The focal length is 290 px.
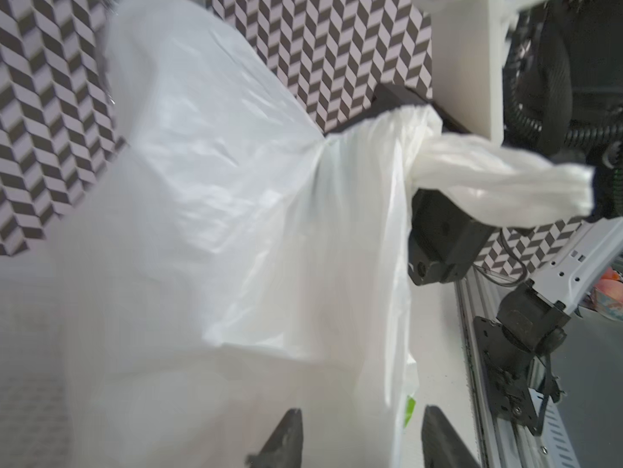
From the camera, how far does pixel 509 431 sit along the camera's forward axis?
1.123ft

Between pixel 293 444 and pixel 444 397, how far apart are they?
0.386m

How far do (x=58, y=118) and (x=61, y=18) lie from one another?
0.129 meters

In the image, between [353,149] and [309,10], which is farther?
[309,10]

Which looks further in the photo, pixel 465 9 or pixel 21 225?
pixel 21 225

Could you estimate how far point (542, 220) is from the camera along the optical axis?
82mm

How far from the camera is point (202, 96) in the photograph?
9.5cm

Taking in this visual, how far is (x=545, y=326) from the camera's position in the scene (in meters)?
0.359

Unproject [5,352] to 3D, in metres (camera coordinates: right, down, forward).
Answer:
(-0.330, 0.121, 0.346)

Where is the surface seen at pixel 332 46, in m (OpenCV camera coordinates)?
(0.047, -0.339, 0.570)

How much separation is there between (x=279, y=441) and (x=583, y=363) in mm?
620

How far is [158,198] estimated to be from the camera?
0.085m

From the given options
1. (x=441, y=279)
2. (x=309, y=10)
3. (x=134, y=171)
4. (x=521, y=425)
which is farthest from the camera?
(x=309, y=10)

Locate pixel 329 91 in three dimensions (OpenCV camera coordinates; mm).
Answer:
(44, -275, 605)

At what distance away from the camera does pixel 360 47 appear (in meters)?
0.556

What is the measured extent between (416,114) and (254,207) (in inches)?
2.37

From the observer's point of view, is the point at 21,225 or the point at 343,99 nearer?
the point at 21,225

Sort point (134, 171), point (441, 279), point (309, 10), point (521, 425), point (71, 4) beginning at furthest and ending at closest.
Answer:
point (309, 10)
point (71, 4)
point (521, 425)
point (441, 279)
point (134, 171)

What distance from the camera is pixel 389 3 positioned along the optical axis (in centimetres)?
51.2

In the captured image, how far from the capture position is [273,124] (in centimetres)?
10.4

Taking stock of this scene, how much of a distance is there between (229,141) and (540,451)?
1.595 ft

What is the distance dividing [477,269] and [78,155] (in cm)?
80.4

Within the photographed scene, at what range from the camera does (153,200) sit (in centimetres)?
8.6
